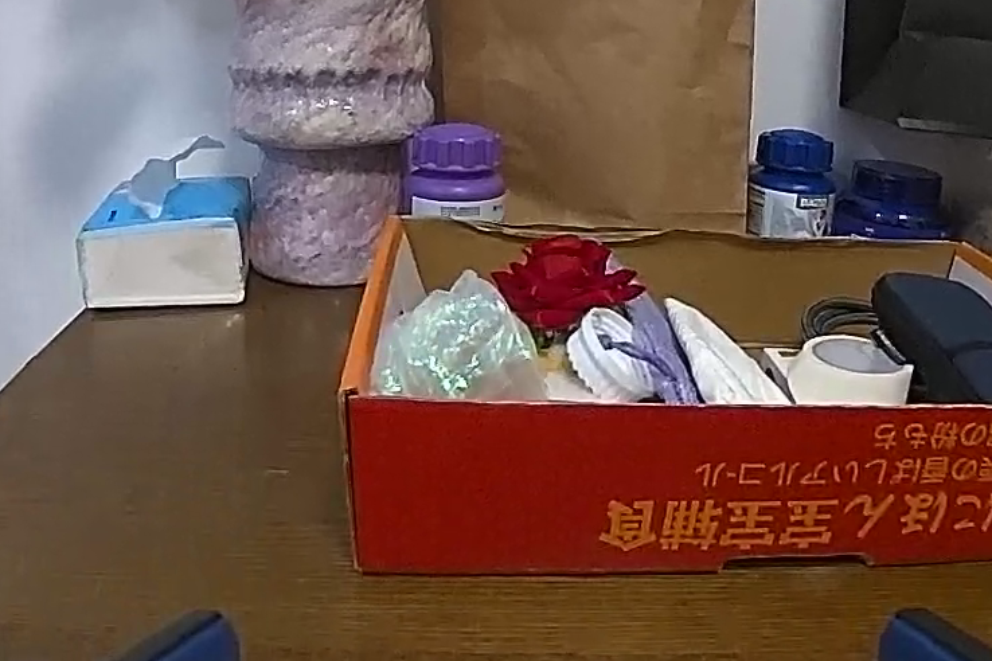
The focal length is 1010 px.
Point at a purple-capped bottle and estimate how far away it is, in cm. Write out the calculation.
Pixel: (450, 180)
Endpoints: (407, 168), (502, 174)
Span in the image = sqrt((502 - 407)**2 + (174 - 168)**2) = 95 px
Real span ~ 5.8 cm
Distance = focal length * real span / span in the image = 1010 * 5.8 / 95 = 61.7 cm
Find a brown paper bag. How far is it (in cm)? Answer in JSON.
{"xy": [593, 16], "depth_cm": 60.5}
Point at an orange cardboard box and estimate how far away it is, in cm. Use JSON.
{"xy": [450, 484], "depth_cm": 32.9}
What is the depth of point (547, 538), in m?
0.34
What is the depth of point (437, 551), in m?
0.34
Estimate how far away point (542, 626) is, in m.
0.32
